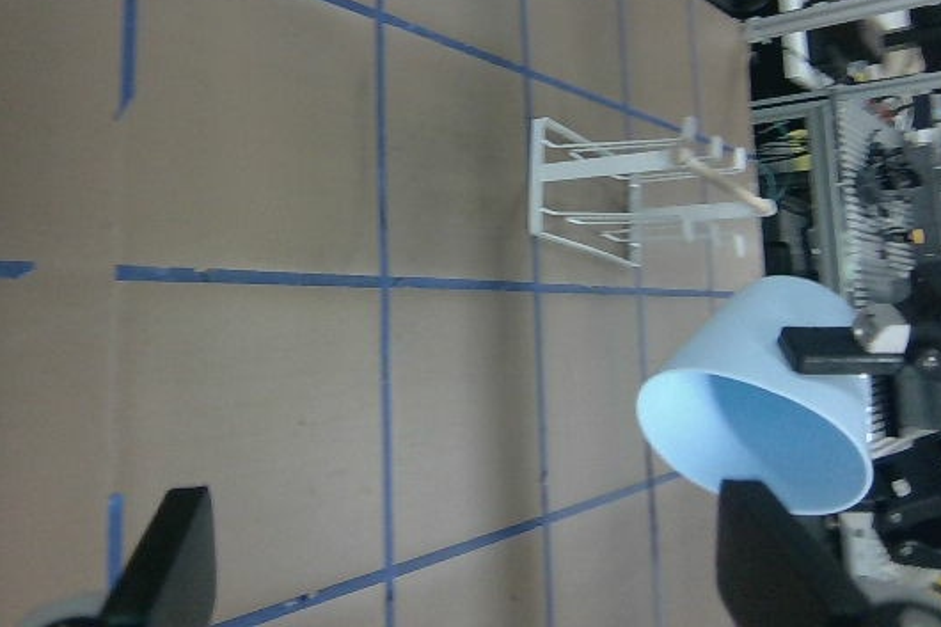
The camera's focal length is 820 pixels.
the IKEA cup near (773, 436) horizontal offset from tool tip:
right by 7.1 inches
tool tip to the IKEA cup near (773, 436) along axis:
10.3 inches
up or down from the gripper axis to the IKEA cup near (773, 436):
down
